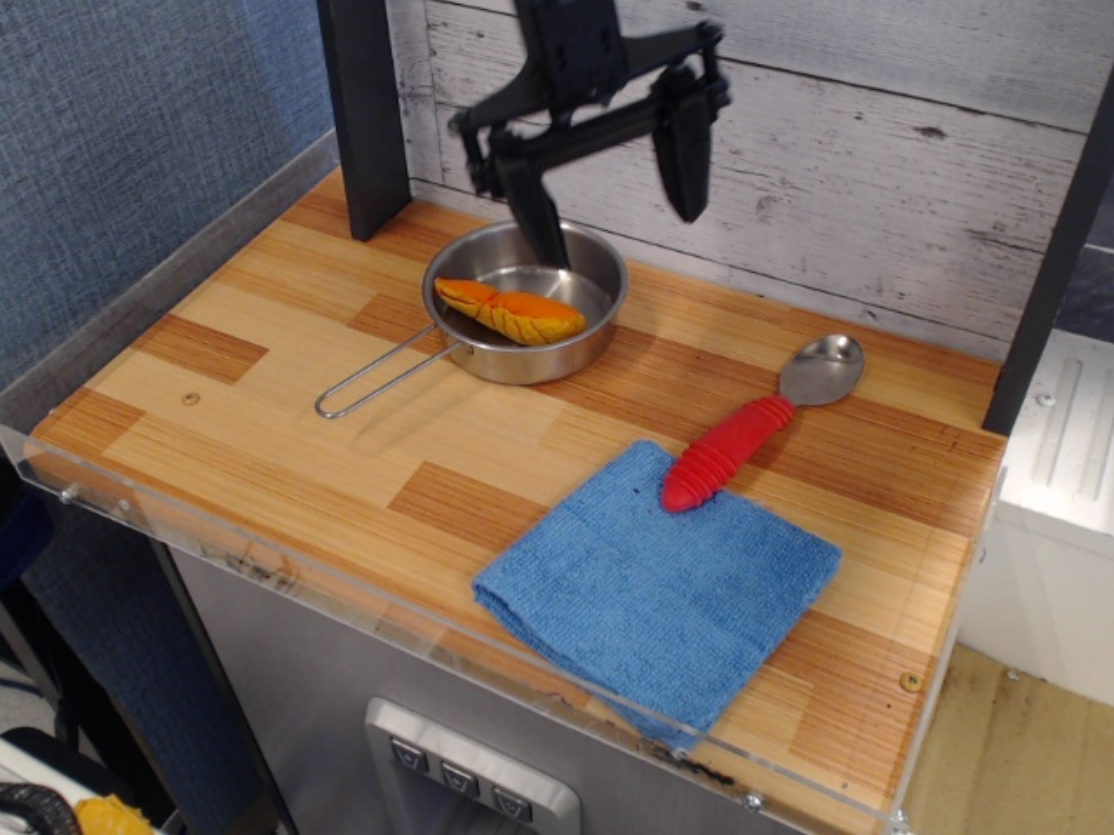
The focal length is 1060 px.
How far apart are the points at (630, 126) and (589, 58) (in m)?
0.04
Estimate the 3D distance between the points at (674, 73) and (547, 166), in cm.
5.7
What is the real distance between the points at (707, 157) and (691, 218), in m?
0.03
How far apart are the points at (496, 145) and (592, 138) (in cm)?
3.6
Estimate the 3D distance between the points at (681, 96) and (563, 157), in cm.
4.8
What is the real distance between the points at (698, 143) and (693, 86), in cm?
2.0
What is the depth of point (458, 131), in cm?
37.3
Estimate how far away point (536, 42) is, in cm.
35.7
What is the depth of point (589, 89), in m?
0.37
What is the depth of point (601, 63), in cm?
36.4
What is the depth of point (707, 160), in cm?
39.5
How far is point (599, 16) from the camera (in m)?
0.35
